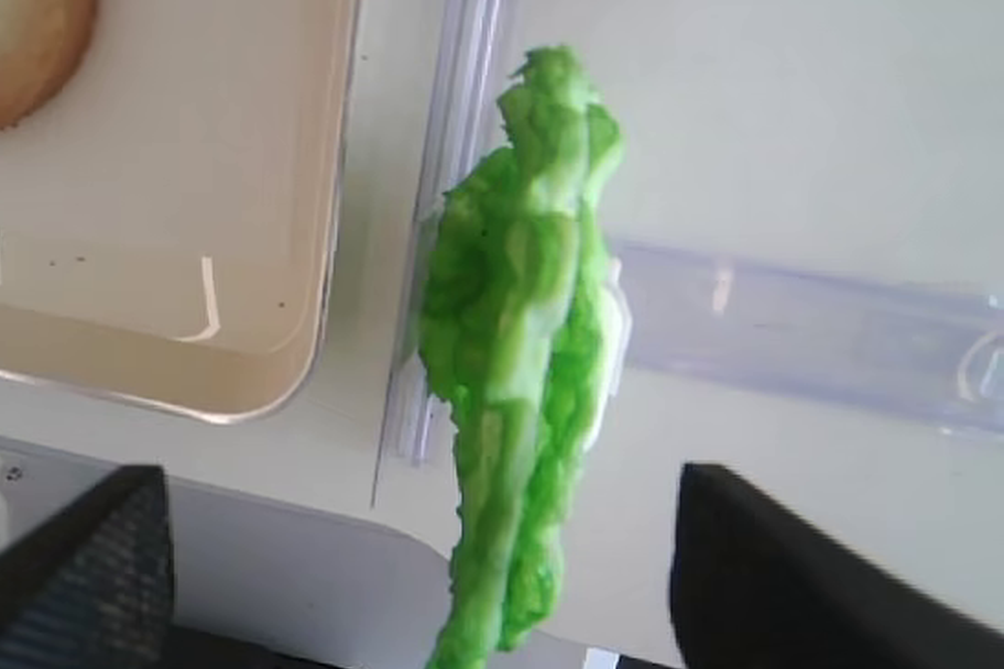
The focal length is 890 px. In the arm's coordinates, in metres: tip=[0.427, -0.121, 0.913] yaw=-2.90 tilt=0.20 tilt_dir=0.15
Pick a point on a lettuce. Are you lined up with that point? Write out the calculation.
Lettuce: at (519, 350)
Going straight down, the gripper lands at: (511, 269)
Error right in the picture ~ 0.012 m
Error up in the picture ~ 0.024 m, after correcting for the viewing angle (in raw pixels, the point is below the landing spot)
Picture right, in the arm's axes = (cos(yaw), sin(yaw)) = (cos(-2.90), sin(-2.90)) = (-0.971, -0.239)
Picture up, in the arm's axes = (-sin(yaw), cos(yaw)) = (0.239, -0.971)
Move = error right * picture right + error up * picture up = 0.012 * (-0.971, -0.239) + 0.024 * (0.239, -0.971) = (-0.006, -0.026) m
Target = tip + move = (0.427, -0.121) + (-0.006, -0.026) = (0.421, -0.147) m
Distance to move = sqrt((-0.006)**2 + (-0.026)**2) = 0.027 m
Lined up (within 0.02 m)? 0.027 >= 0.02, so no
